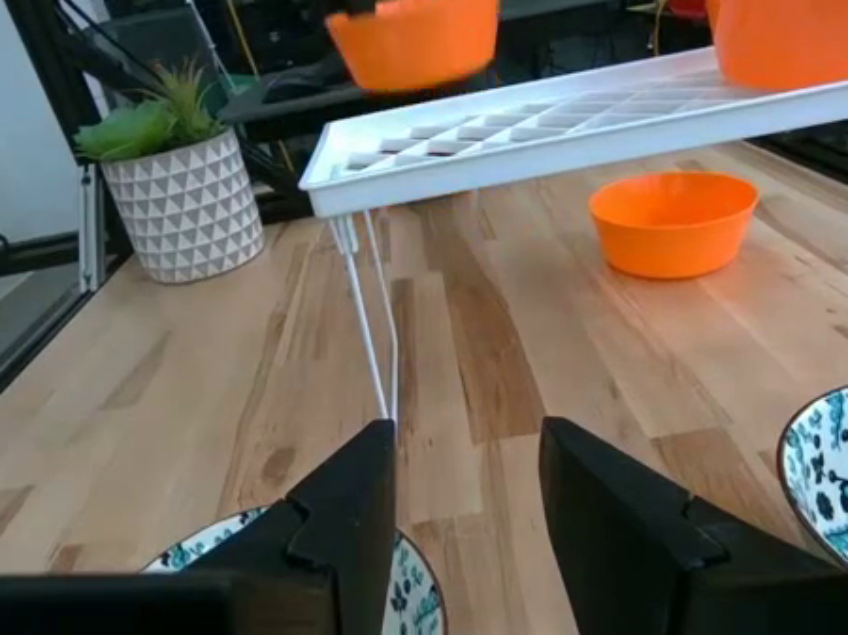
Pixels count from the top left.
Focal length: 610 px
object width the potted green plant: 5 inches
farther item, the potted green plant vs the white rack: the potted green plant
